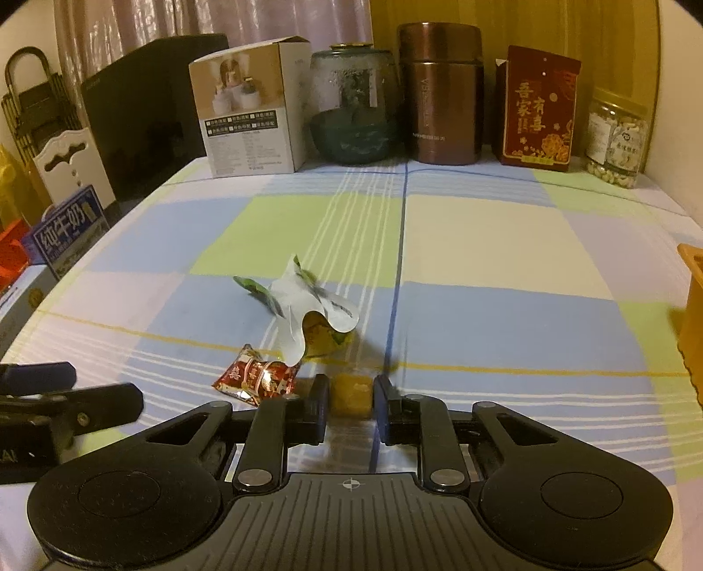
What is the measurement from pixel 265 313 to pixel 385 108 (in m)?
0.31

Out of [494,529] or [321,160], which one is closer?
[494,529]

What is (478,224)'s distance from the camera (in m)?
0.28

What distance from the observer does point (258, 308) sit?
22.2 centimetres

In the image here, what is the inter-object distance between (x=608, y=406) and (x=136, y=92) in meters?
0.88

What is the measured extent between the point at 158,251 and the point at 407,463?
0.982 feet

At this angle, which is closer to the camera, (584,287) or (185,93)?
(584,287)

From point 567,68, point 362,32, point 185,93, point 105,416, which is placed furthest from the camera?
point 362,32

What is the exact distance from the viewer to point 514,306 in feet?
0.66

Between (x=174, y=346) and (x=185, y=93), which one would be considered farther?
(x=185, y=93)

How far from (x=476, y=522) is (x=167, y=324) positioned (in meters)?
0.23

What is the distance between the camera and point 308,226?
11.76 inches

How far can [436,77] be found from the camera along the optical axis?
0.32 meters

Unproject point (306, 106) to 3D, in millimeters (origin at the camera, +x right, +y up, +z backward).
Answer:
(-53, 257, -372)

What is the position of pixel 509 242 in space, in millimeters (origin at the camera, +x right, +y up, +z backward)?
(138, 53, -253)

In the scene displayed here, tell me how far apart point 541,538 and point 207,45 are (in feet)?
3.03

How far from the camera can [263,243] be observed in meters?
0.28

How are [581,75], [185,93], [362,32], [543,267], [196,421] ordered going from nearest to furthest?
[196,421] → [543,267] → [581,75] → [185,93] → [362,32]

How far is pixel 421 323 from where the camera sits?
0.20 m

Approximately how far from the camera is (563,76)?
27.3cm

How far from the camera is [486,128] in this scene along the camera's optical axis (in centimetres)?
41.2

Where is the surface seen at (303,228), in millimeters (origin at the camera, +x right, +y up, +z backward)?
(-41, 70, -298)

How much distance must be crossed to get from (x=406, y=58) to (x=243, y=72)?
0.20 meters
